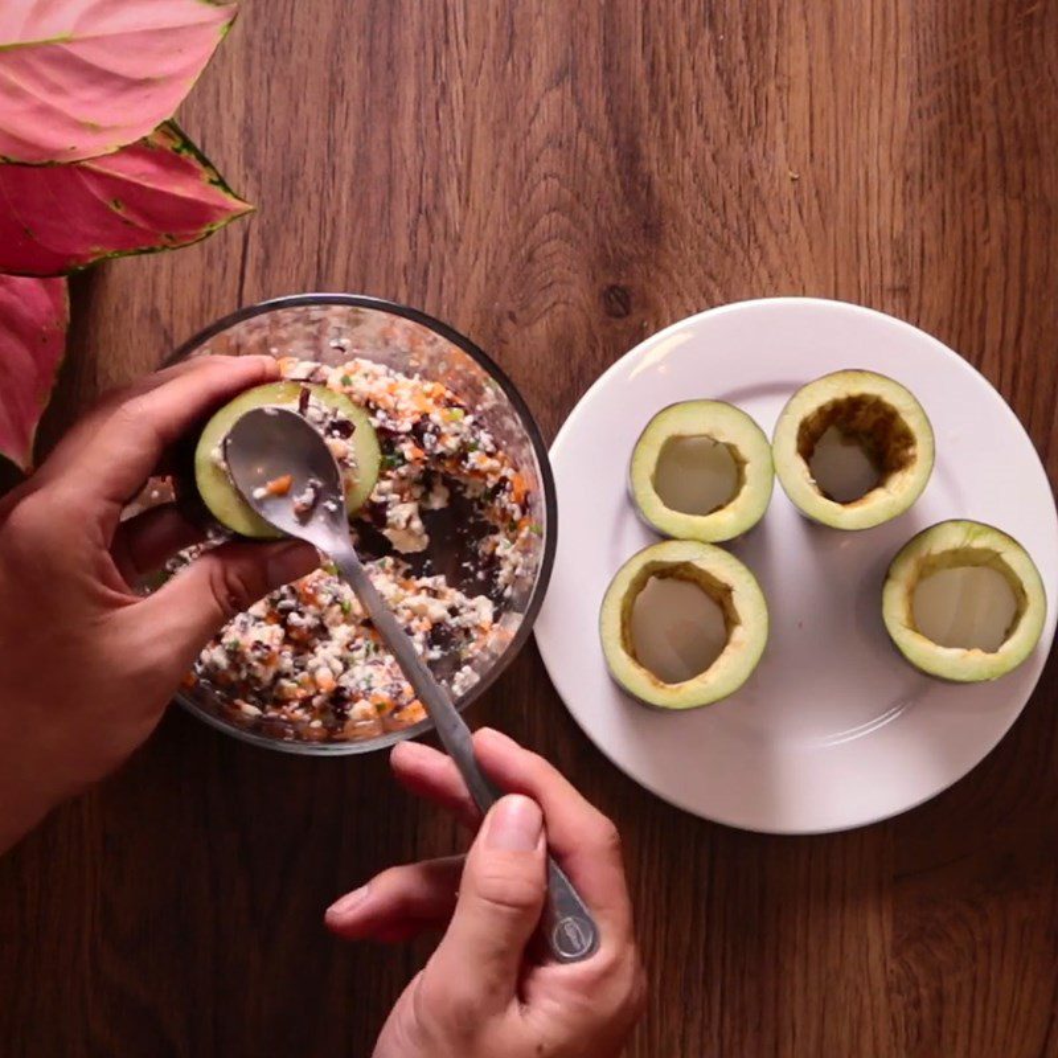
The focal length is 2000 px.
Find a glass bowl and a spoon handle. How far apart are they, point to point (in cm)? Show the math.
Glass bowl: at (489, 405), depth ≈ 69.1 cm
Spoon handle: at (458, 742), depth ≈ 62.9 cm
Offset across the image ≈ 11.0 cm
Depth offset = 69.1 − 62.9 = 6.2 cm
Total distance = √(offset across the image² + depth offset²) = √(11.0² + 6.2²) = 12.6 cm
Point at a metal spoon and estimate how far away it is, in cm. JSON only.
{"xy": [331, 534], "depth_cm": 63.3}
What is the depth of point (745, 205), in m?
0.723
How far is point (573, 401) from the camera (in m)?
0.720
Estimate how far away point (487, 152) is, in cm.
72.0
